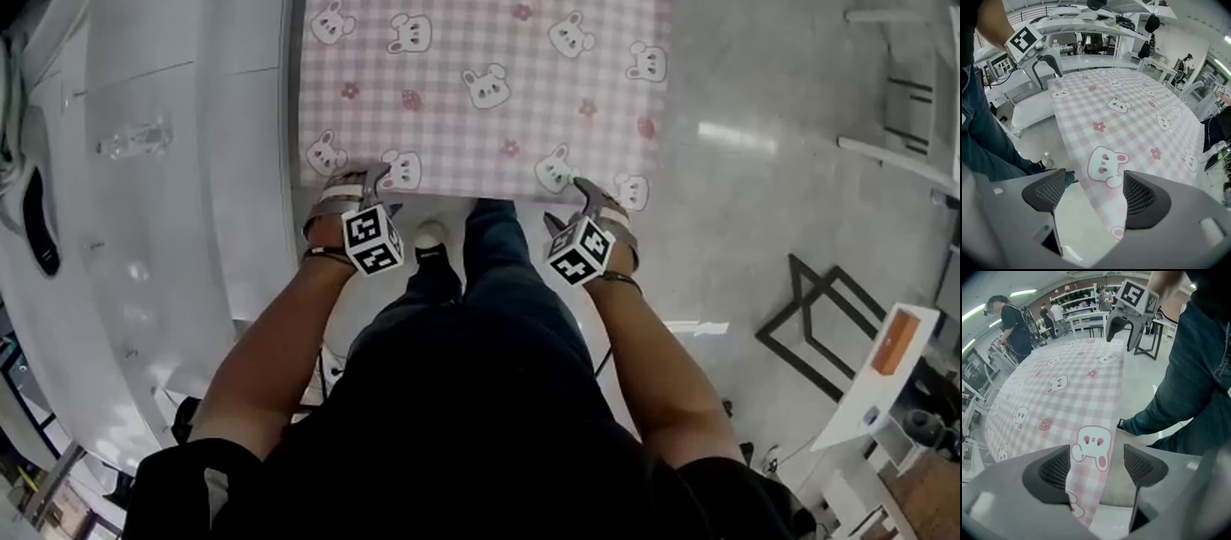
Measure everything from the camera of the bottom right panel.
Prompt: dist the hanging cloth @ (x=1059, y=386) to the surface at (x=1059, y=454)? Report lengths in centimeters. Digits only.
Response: 22.3

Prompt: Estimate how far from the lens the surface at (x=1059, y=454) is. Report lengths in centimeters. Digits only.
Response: 7.0

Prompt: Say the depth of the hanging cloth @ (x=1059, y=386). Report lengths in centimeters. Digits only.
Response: 24.4

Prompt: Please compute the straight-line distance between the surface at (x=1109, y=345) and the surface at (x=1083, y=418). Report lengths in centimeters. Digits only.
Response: 36.6

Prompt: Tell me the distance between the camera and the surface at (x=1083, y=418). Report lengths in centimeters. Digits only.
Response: 18.3

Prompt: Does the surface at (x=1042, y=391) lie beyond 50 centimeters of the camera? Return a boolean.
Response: False

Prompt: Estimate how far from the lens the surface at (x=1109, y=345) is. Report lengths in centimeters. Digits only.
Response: 32.9

